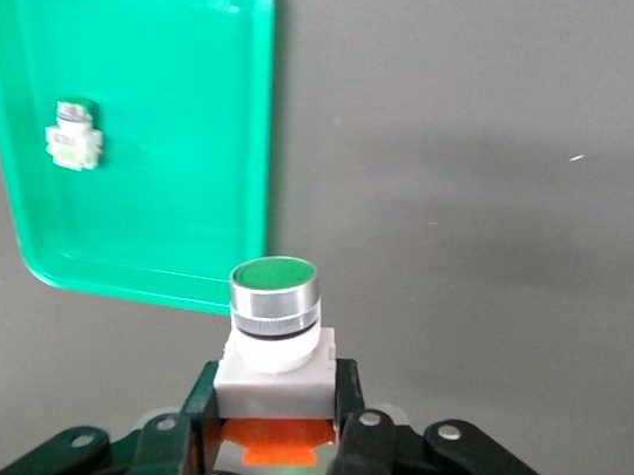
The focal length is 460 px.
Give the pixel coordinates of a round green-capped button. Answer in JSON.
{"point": [274, 327]}
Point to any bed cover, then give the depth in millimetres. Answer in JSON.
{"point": null, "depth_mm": null}
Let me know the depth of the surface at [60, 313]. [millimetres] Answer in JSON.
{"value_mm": 552}
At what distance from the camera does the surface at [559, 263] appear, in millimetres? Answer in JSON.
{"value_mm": 433}
